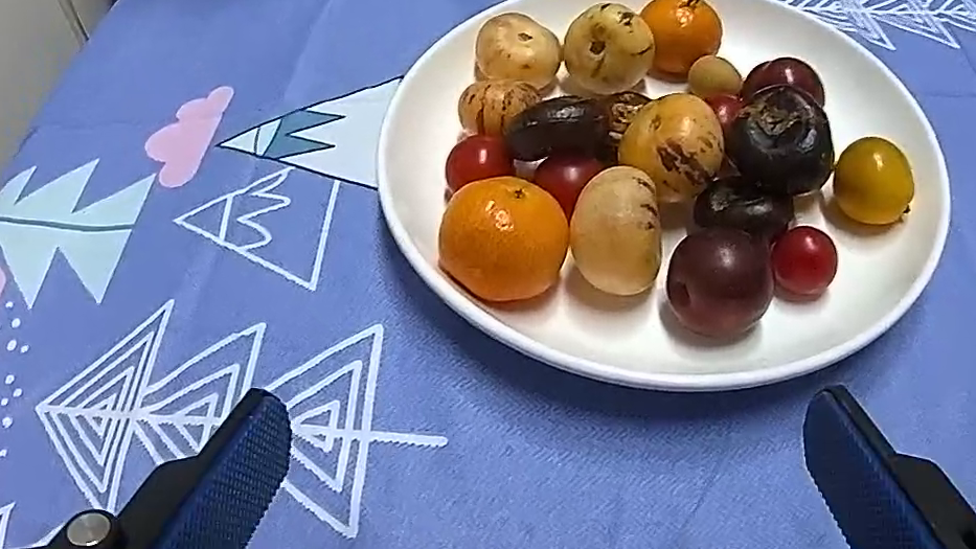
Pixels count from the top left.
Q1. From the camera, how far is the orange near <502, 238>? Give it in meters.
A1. around 0.222 meters

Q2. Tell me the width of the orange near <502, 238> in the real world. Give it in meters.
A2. around 0.046 meters

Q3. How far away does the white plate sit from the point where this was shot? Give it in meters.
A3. around 0.239 meters

